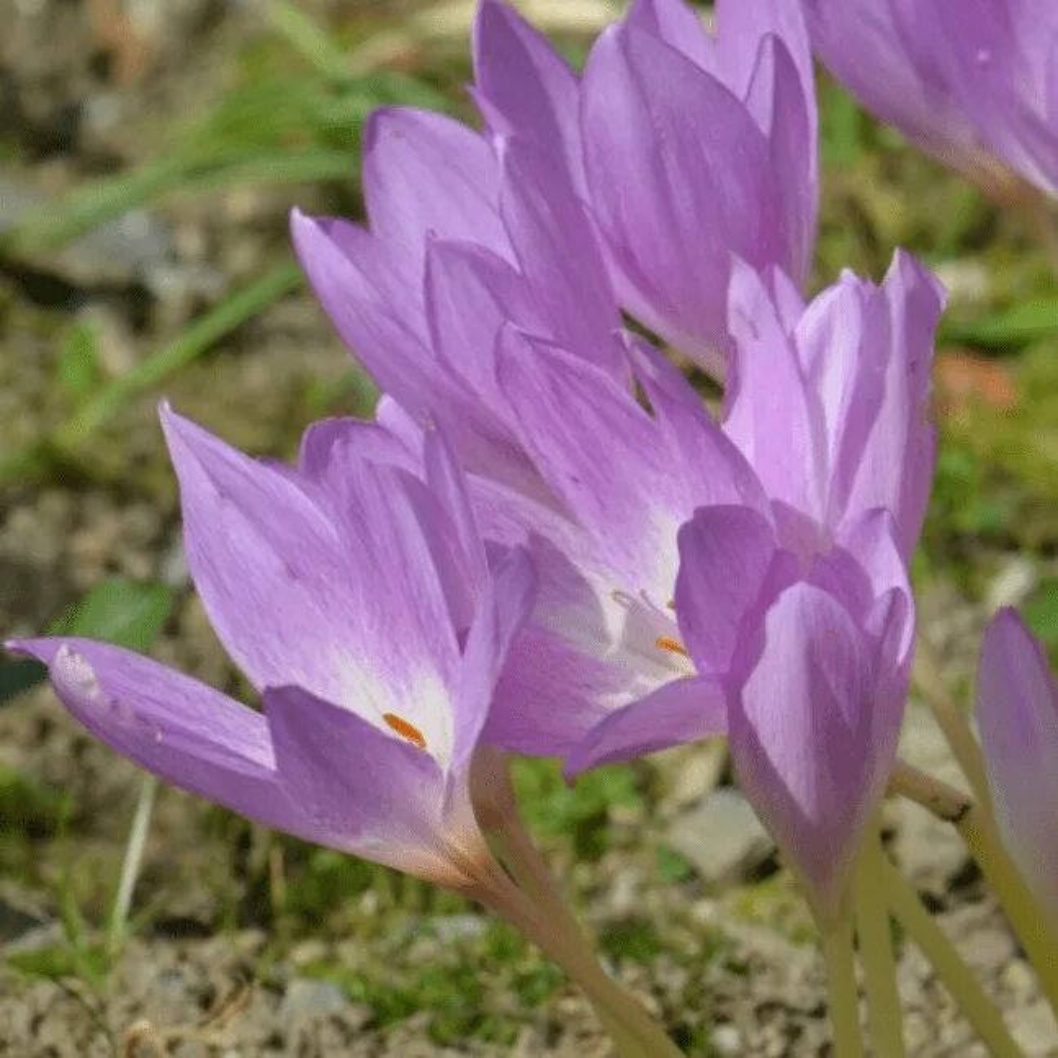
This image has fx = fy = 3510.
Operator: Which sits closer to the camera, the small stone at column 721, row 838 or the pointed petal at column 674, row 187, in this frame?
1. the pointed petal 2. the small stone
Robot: 1
